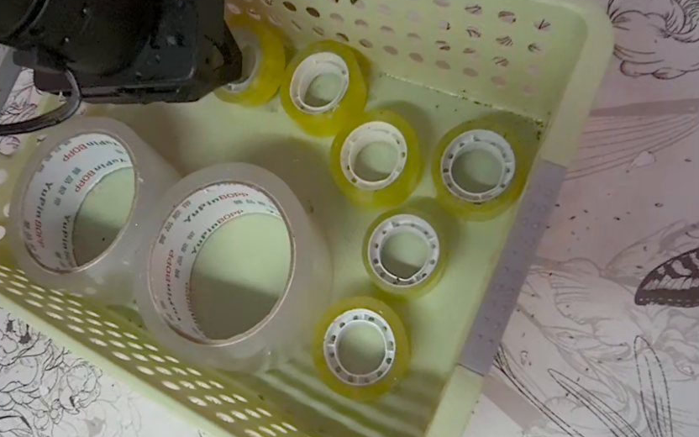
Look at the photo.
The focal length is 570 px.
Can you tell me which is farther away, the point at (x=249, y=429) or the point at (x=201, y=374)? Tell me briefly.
Probably the point at (x=201, y=374).

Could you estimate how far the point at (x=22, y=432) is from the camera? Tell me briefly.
Approximately 32.4 centimetres.

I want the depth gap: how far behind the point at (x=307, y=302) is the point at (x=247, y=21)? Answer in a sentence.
The point at (x=247, y=21) is 6.9 centimetres farther back.

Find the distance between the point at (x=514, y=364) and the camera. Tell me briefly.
Depth: 28.8 centimetres.

